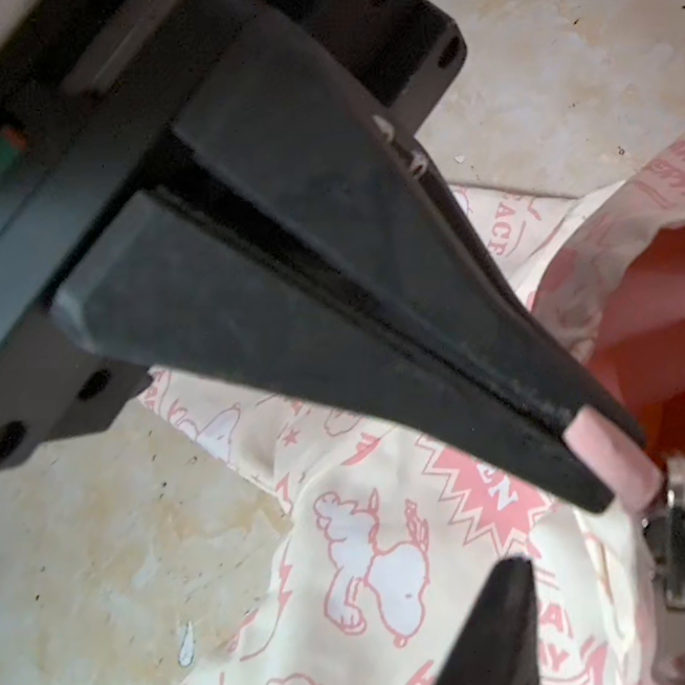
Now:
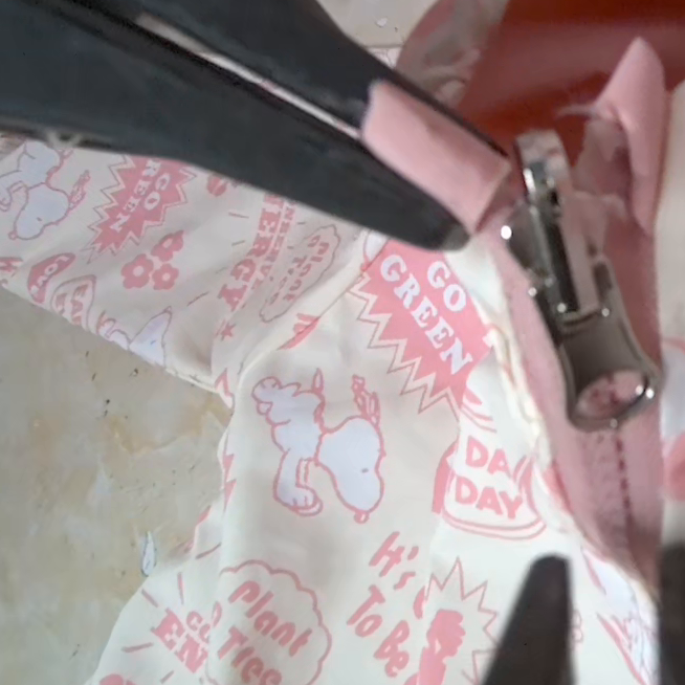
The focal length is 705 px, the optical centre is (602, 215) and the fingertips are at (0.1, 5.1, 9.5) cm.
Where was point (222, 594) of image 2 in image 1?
out of view
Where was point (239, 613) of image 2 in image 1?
out of view
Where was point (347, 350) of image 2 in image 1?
[403, 474]
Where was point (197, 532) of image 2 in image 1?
[242, 634]
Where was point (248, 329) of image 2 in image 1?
[312, 439]
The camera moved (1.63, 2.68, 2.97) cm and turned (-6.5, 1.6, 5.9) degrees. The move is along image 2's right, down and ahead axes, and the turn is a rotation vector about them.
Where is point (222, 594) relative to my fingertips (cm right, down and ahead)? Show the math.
In image 1: out of view, so can't triangulate
Estimated depth ≈ 23.8 cm
Right of the camera ≈ -12.9 cm
Down from the camera ≈ 12.0 cm
Offset = (right, down, depth) - fingertips = (-12.9, 12.0, 23.8) - (0.1, 5.1, 9.5) = (-13.0, 6.9, 14.3) cm
Would the fingertips close on that exact spot? no
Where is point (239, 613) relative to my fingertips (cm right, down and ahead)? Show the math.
In image 1: out of view, so can't triangulate
Estimated depth ≈ 23.6 cm
Right of the camera ≈ -12.2 cm
Down from the camera ≈ 12.5 cm
Offset = (right, down, depth) - fingertips = (-12.2, 12.5, 23.6) - (0.1, 5.1, 9.5) = (-12.3, 7.4, 14.1) cm
Would the fingertips close on that exact spot? no
